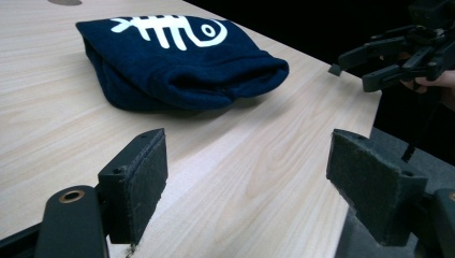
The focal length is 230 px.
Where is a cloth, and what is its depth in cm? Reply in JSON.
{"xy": [179, 74], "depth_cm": 19.2}
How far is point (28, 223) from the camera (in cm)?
13.4
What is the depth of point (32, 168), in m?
0.159
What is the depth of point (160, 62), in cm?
20.6
